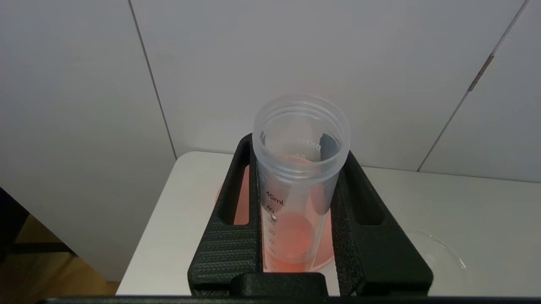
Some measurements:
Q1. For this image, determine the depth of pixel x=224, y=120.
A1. about 40.6 cm

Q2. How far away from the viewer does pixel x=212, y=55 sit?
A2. about 33.2 cm

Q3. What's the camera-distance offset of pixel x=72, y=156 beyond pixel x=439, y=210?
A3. about 11.8 cm

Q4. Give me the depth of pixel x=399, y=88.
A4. about 33.7 cm

